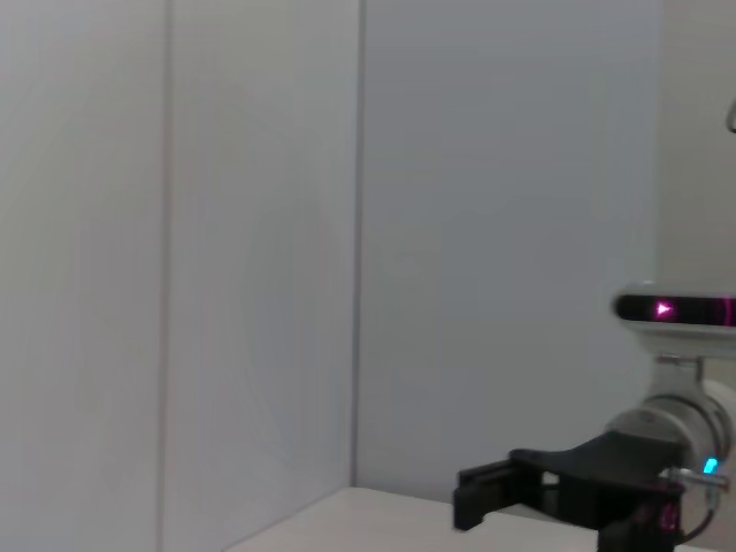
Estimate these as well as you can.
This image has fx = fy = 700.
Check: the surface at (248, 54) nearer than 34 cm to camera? no
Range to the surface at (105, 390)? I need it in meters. It's roughly 0.553 m from the lens.
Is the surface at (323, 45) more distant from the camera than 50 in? no
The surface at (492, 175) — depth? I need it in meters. Maybe 0.908 m.
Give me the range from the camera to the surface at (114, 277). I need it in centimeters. The depth is 55.6 cm.
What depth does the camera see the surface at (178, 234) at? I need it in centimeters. The depth is 62.4 cm.
